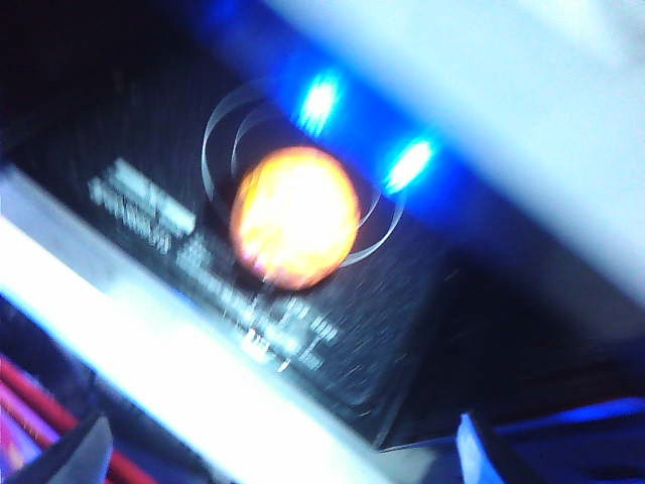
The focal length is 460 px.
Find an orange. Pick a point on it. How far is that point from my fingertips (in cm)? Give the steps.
Where the fingertips would meet: at (285, 418), depth ≈ 9.6 cm
Orange: at (294, 216), depth ≈ 24.7 cm
Ahead = object depth - fingertip depth = 24.7 - 9.6 = 15.1 cm
Right of the fingertips ≈ -0.9 cm
Down from the fingertips ≈ -5.0 cm
Straight-line distance = sqrt(ahead^2 + right^2 + down^2) = sqrt(15.1^2 + (-0.9)^2 + (-5.0)^2) = 15.9 cm
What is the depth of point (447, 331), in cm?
30.1
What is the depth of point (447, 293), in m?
0.34
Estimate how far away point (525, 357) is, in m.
0.20
